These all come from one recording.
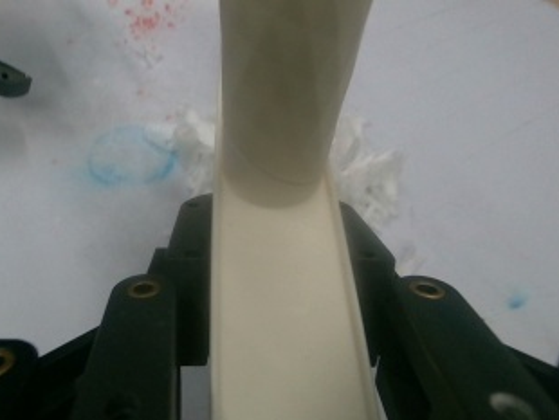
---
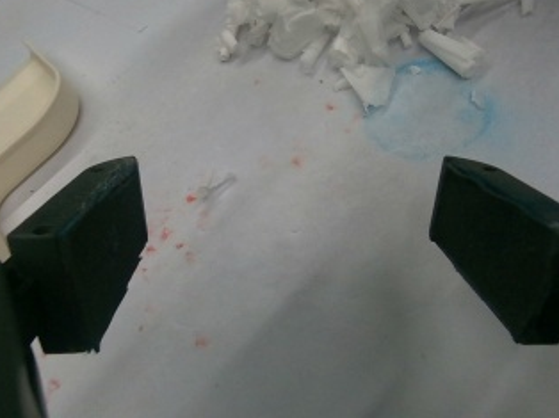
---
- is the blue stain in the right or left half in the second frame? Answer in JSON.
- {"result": "right"}
